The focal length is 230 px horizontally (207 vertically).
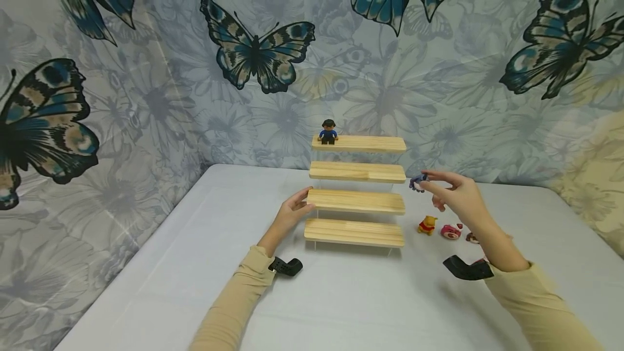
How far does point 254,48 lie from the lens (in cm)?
49.9

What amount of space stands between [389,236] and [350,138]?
0.791 feet

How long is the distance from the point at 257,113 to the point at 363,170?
330 millimetres

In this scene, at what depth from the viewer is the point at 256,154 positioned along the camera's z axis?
717 millimetres

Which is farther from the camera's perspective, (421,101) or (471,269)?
(421,101)

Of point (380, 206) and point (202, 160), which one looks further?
point (202, 160)

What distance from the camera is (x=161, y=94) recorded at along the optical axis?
1.865 feet

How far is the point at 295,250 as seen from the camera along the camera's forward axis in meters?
0.499

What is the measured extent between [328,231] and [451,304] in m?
0.252

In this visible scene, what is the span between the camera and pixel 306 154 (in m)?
0.699

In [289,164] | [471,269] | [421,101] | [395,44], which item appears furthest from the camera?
[289,164]

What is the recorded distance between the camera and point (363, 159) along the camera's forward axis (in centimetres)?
67.1

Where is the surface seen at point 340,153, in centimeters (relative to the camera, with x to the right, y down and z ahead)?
(10.7, -7.2, 68.1)

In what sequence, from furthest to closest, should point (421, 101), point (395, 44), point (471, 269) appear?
point (421, 101), point (395, 44), point (471, 269)

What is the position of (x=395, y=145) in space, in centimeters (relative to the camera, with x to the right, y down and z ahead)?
(19.1, -6.9, 48.2)

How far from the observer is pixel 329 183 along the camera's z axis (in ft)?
2.137

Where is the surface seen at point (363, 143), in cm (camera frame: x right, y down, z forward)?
(12.5, -7.6, 48.8)

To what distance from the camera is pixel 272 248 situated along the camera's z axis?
44.0 cm

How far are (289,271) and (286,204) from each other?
0.144 metres

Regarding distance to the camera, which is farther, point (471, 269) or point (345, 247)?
point (345, 247)

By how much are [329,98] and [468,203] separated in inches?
15.47

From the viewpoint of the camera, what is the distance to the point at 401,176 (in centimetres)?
46.9

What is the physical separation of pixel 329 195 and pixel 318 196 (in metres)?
0.025
